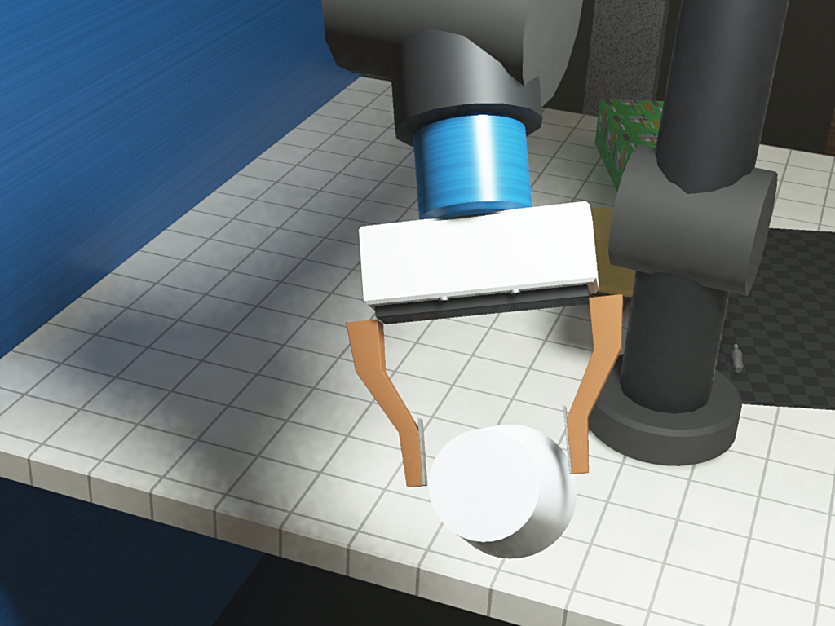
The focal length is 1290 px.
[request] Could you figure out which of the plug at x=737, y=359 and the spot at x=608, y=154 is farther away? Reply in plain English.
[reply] I'd go with the spot at x=608, y=154.
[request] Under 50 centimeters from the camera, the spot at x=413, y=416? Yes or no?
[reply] No.
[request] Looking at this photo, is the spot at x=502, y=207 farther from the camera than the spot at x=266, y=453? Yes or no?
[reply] No.
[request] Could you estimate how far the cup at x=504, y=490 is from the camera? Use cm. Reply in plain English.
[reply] 55.2 centimeters from the camera.
